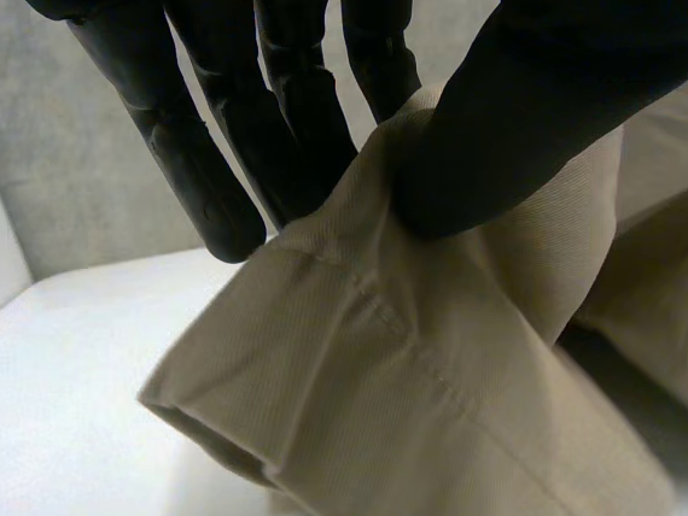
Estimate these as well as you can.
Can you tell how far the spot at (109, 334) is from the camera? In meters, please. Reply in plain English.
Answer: Seen from the camera, the spot at (109, 334) lies at a depth of 0.477 m.
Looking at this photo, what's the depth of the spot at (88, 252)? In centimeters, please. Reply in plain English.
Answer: The z-distance from the camera to the spot at (88, 252) is 70.8 cm.
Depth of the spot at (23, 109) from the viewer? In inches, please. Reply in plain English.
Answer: The spot at (23, 109) has a depth from the camera of 25.0 in.
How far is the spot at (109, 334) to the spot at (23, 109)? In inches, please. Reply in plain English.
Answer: Between the spot at (109, 334) and the spot at (23, 109), the distance is 14.5 in.
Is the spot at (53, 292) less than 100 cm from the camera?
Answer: yes
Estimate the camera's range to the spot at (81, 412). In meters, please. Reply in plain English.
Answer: From the lens, the spot at (81, 412) is about 0.350 m away.
